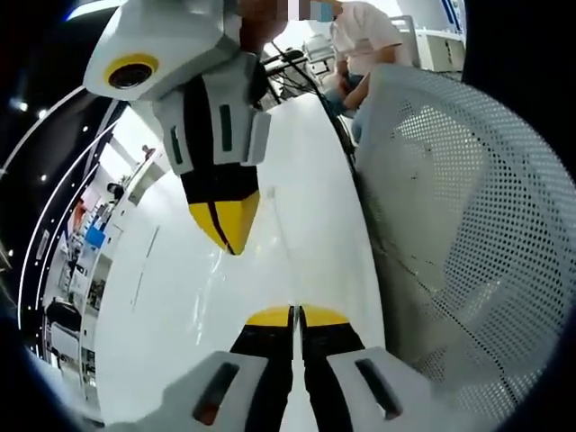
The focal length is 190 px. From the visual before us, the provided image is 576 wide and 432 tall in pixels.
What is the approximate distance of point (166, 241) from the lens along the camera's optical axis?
417 mm

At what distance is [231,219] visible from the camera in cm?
11.7

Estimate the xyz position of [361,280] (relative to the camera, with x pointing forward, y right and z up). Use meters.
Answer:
(0.178, 0.070, -0.065)

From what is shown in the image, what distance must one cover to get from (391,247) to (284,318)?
0.145m

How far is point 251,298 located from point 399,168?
22.8cm

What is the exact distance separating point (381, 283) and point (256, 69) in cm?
20.8

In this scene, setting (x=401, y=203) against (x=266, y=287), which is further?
(x=266, y=287)

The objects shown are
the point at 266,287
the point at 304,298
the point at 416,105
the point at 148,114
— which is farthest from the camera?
the point at 148,114

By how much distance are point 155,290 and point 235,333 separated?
274mm

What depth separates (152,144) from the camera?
4.105 m

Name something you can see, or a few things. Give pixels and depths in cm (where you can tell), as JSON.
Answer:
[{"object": "bag", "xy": [144, 270], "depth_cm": 40.4}, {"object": "white mesh chair", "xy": [469, 216]}, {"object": "seated person", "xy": [360, 45]}]

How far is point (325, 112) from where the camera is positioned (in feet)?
1.414

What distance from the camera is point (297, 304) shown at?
0.633ft

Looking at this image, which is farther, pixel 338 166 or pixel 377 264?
pixel 338 166

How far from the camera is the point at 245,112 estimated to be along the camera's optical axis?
85 mm

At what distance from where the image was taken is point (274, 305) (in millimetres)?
203

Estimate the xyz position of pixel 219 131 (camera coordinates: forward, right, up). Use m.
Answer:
(0.091, -0.040, 0.046)

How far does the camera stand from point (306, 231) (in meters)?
0.246
